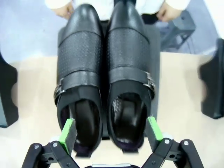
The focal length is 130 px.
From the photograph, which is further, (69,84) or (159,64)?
(159,64)

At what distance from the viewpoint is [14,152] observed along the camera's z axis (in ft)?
0.966

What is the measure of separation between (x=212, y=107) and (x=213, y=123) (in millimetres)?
106

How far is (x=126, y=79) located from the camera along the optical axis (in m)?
0.163

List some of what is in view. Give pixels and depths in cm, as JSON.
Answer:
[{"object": "buckled shoes", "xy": [125, 52], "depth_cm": 17.6}]

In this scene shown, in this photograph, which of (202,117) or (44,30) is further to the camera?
(44,30)

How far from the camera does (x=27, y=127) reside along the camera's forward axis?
1.019ft

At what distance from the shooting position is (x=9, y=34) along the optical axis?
103.1cm

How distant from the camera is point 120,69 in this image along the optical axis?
0.167 m

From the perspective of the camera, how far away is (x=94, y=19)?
0.196 m

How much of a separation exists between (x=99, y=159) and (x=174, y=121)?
249 mm

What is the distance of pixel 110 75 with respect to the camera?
0.170 meters

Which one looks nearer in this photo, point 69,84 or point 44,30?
point 69,84

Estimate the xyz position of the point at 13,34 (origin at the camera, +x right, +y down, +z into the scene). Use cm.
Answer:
(-111.4, -58.1, 103.4)

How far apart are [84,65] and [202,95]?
1.308ft

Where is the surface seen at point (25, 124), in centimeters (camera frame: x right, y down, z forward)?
(-26.3, 11.6, 31.2)

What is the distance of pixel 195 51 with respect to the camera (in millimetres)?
1261

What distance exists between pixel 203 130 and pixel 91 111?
0.405m
